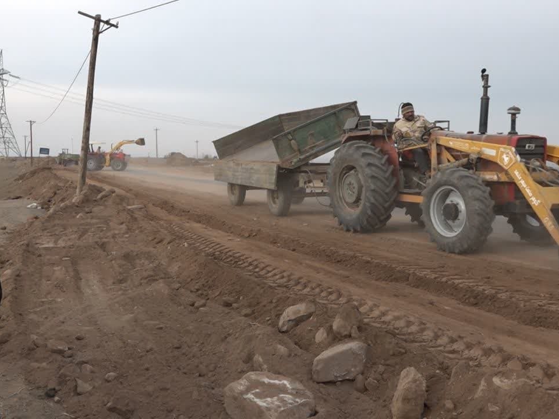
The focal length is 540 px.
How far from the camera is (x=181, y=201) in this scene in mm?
14385

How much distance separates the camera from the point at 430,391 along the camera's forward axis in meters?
3.32

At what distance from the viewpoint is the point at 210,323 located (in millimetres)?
4784

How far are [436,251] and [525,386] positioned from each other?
436cm

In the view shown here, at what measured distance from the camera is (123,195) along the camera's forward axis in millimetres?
14390

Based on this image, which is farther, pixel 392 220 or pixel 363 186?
pixel 392 220

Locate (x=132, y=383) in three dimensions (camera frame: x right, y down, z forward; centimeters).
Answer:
(-102, 121, 376)

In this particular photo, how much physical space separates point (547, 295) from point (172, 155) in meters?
45.0

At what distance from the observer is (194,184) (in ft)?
70.5

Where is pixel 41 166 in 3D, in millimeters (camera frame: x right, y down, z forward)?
(-13530, -2462, 30643)

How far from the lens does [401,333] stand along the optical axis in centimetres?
426

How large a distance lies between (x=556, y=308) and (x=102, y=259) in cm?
547

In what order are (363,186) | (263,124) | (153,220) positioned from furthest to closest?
(263,124), (153,220), (363,186)

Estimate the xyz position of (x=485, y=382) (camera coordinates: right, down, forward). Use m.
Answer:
(1.21, 1.01, 3.18)

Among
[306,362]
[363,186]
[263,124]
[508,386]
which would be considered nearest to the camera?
[508,386]

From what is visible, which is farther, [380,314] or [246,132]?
[246,132]

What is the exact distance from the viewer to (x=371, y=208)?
8573 mm

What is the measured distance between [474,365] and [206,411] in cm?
181

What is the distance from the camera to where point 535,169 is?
23.5 feet

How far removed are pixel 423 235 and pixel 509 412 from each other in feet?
19.2

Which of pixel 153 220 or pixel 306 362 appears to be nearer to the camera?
pixel 306 362

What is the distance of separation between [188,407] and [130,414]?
365 mm

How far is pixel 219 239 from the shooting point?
8506 millimetres
